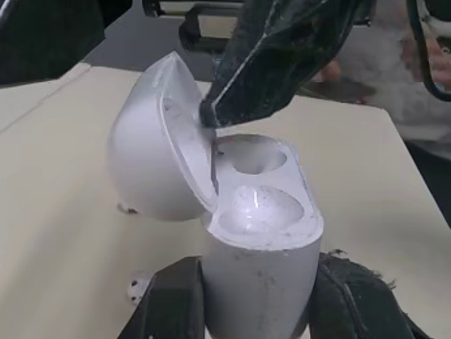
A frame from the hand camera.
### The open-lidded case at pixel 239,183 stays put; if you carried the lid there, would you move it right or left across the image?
right

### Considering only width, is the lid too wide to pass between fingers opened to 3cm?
no

